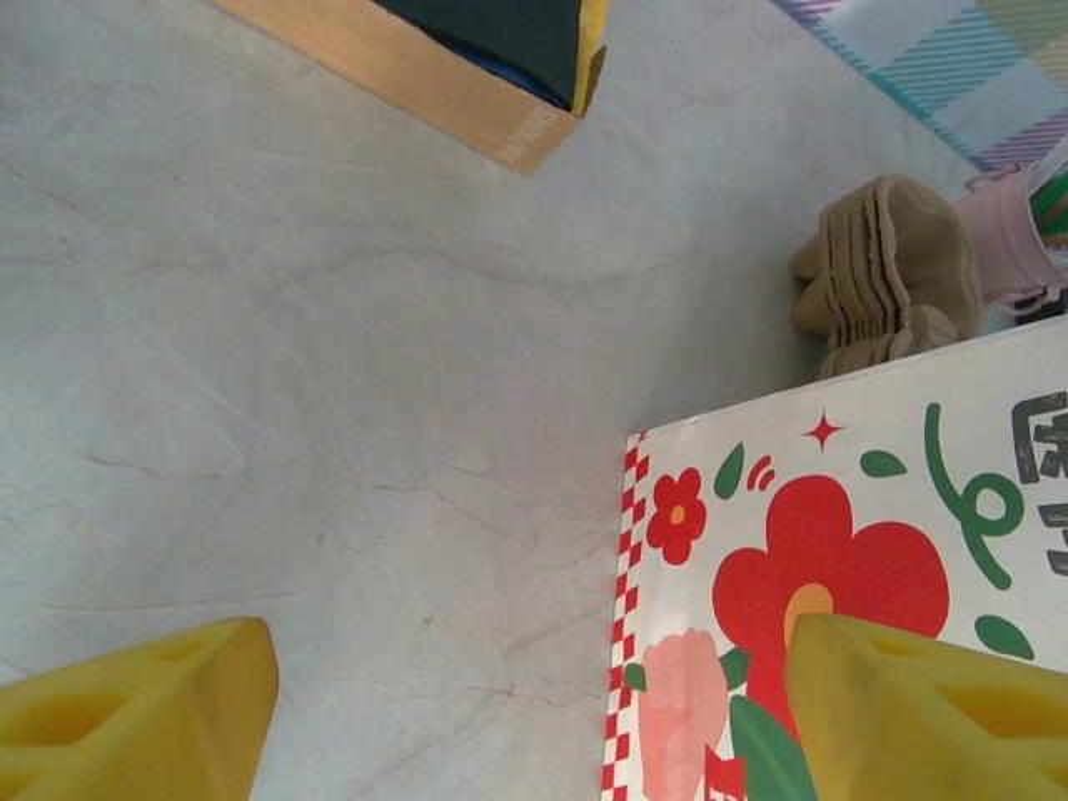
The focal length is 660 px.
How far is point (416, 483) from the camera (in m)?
0.305
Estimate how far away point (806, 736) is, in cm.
8.9
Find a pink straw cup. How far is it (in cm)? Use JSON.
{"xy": [1018, 271], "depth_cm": 45.4}
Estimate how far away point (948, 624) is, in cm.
18.8
